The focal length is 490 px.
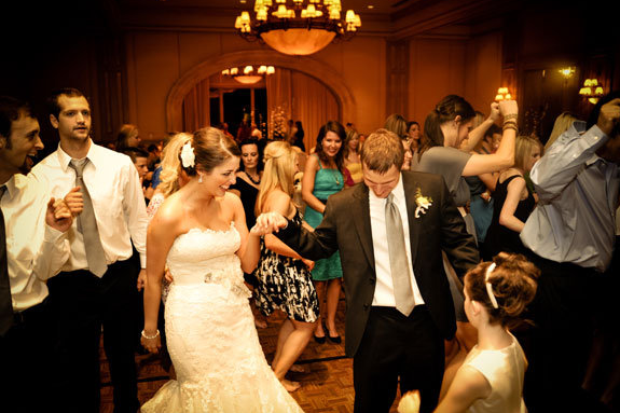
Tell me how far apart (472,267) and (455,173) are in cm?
63

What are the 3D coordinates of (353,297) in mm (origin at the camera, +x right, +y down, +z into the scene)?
(180, 378, 2058)

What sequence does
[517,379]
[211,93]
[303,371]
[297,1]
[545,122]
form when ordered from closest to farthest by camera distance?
1. [517,379]
2. [303,371]
3. [297,1]
4. [545,122]
5. [211,93]

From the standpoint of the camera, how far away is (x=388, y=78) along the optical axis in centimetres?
1257

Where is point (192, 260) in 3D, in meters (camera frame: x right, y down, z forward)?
(-0.54, 0.25, 2.26)

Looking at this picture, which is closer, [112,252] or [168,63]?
[112,252]

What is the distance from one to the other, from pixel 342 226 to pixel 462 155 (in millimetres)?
822

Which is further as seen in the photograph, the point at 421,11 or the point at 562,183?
the point at 421,11

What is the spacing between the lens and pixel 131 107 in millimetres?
11377

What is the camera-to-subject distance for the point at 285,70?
1497cm

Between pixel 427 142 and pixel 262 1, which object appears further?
pixel 262 1

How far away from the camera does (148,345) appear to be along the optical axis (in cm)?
236

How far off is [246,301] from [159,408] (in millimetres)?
642

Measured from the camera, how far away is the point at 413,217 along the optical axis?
2.04 metres

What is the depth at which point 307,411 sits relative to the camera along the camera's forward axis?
2.93 metres

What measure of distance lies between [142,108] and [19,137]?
392 inches

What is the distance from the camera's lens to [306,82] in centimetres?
1505

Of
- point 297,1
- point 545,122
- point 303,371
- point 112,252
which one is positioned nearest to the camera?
point 112,252

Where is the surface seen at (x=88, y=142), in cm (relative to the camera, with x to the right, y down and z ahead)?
(-115, -33, 259)

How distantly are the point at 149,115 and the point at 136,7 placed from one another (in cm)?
234

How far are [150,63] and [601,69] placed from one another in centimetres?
911

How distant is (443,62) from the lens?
12.9 meters

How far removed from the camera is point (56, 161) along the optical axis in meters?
2.52
